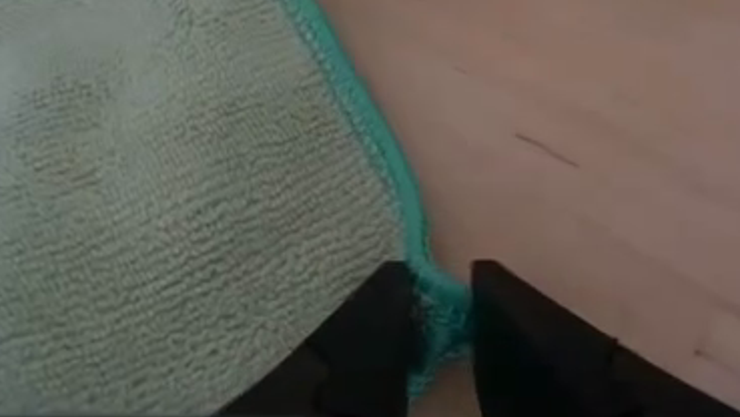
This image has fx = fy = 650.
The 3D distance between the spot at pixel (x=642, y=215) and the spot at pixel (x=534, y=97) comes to 1.1 inches.
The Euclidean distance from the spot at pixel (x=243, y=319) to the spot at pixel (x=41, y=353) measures 1.5 inches.
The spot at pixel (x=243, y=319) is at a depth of 4.5 inches.
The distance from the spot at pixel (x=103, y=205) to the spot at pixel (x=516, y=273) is 3.1 inches.
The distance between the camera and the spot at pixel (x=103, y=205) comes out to 5.0 inches.
